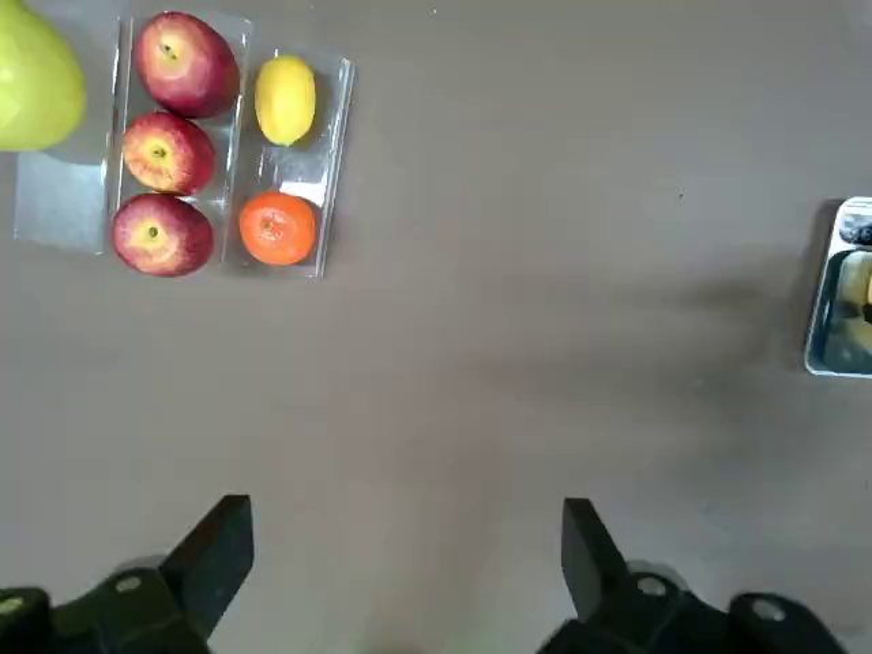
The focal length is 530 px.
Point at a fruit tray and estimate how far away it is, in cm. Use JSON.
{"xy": [839, 330], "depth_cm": 60.6}
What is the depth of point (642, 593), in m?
0.094
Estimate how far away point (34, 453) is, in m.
0.643
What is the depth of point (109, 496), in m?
0.654
